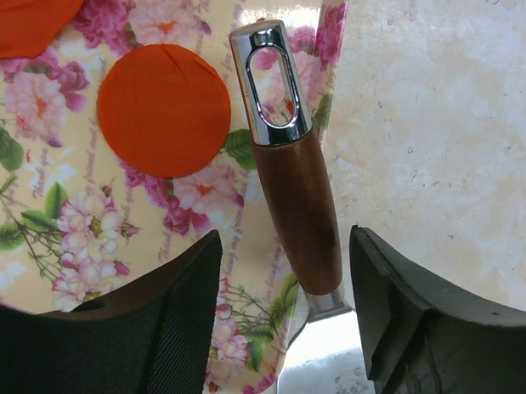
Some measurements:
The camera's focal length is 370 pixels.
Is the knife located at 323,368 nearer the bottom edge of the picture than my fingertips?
yes
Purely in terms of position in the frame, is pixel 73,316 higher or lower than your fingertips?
lower
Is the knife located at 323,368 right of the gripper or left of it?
right
